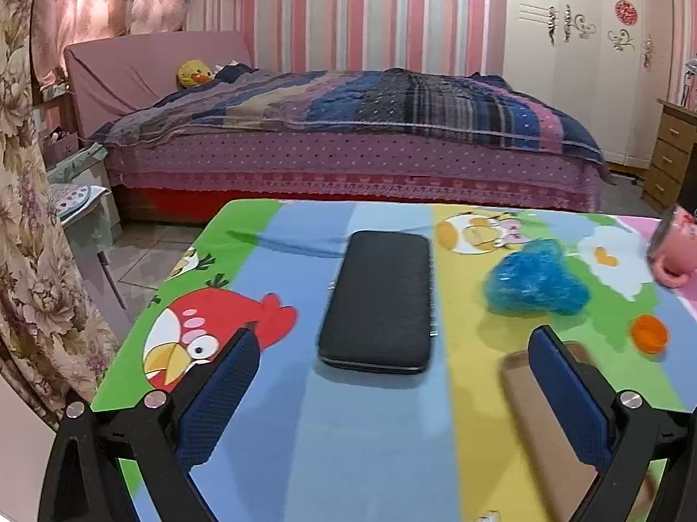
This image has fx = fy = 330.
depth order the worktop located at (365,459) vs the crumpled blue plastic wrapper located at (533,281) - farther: crumpled blue plastic wrapper
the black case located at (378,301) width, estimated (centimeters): 7.9
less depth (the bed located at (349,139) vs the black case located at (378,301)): black case
